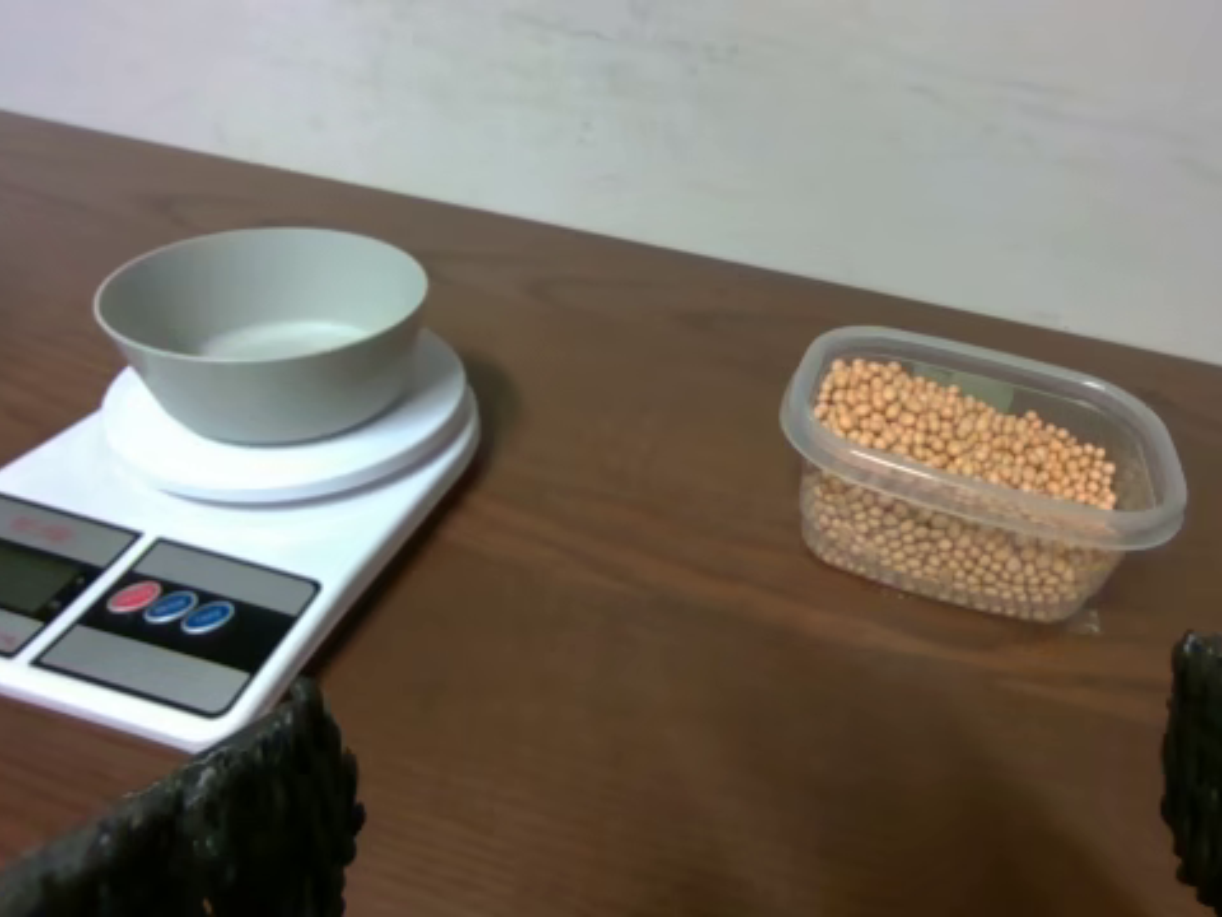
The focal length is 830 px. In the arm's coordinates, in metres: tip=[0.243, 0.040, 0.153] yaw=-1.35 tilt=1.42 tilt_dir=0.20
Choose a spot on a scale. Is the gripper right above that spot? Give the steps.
Scale: pixel (77, 587)
Going straight down, the gripper lands: below the picture
Gap right in the picture ~ -0.207 m
Gap up in the picture ~ 0.148 m
Picture right, in the arm's axes = (cos(yaw), sin(yaw)) = (cos(-1.35), sin(-1.35)) = (0.219, -0.976)
Picture up, in the arm's axes = (-sin(yaw), cos(yaw)) = (0.976, 0.219)
Move = gap right * picture right + gap up * picture up = -0.207 * (0.219, -0.976) + 0.148 * (0.976, 0.219) = (0.099, 0.234) m
Target = tip + move = (0.243, 0.040) + (0.099, 0.234) = (0.342, 0.274) m
Distance to move = sqrt(0.099**2 + 0.234**2) = 0.254 m
Lined up (within 0.02 m)? 0.254 >= 0.02, so no
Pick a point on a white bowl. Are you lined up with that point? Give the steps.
White bowl: pixel (260, 324)
Going straight down, the gripper lands: below the picture
Gap right in the picture ~ -0.206 m
Gap up in the picture ~ 0.290 m
Picture right, in the arm's axes = (cos(yaw), sin(yaw)) = (cos(-1.35), sin(-1.35)) = (0.219, -0.976)
Picture up, in the arm's axes = (-sin(yaw), cos(yaw)) = (0.976, 0.219)
Move = gap right * picture right + gap up * picture up = -0.206 * (0.219, -0.976) + 0.290 * (0.976, 0.219) = (0.238, 0.265) m
Target = tip + move = (0.243, 0.040) + (0.238, 0.265) = (0.481, 0.305) m
Distance to move = sqrt(0.238**2 + 0.265**2) = 0.356 m
Lined up (within 0.02 m)? 0.356 >= 0.02, so no
